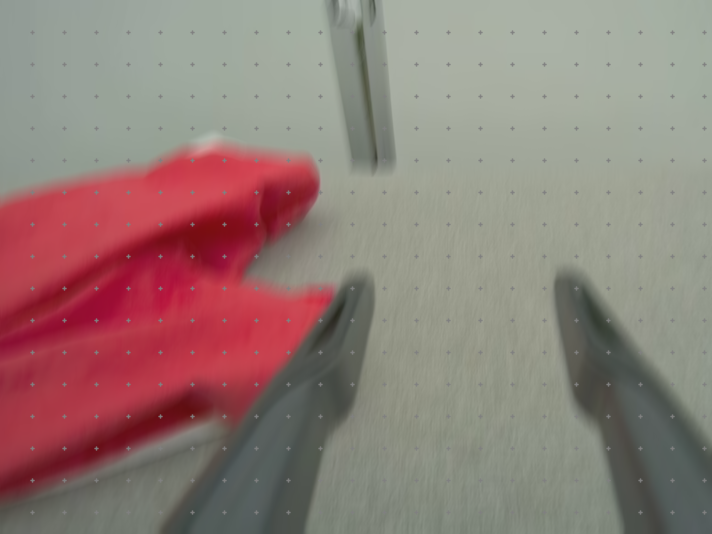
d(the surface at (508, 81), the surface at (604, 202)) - 37 cm
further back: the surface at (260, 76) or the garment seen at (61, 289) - the surface at (260, 76)
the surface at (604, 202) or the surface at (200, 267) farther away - the surface at (604, 202)
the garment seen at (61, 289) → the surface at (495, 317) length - 22 cm
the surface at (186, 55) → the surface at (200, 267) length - 58 cm
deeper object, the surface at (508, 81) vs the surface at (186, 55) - the surface at (186, 55)
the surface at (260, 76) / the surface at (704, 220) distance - 64 cm
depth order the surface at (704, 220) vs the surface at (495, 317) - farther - the surface at (704, 220)
